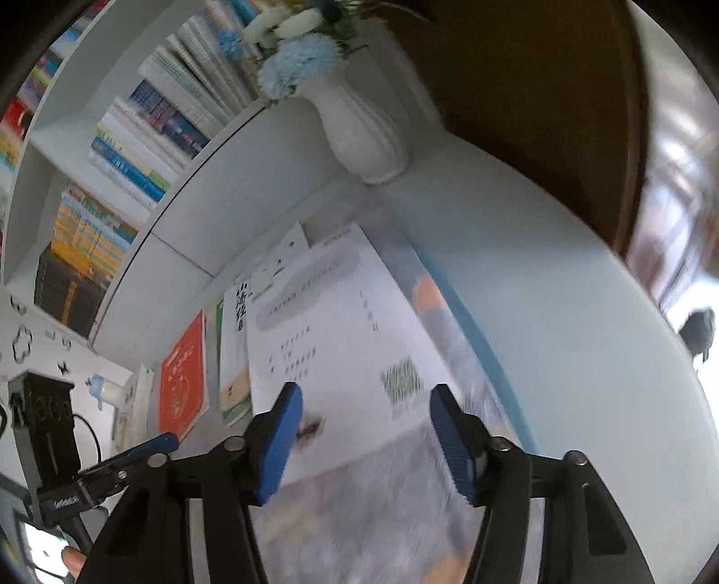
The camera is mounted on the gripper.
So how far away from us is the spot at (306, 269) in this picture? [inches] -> Around 13.0 inches.
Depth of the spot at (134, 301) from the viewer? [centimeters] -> Around 47.9 centimeters.
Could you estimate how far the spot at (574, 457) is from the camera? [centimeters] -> Around 6.2 centimeters.
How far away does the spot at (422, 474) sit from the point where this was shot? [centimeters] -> Around 15.7 centimeters.
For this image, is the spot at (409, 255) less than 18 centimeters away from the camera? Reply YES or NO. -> NO.
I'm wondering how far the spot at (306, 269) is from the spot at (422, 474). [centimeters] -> Around 25.9 centimeters.
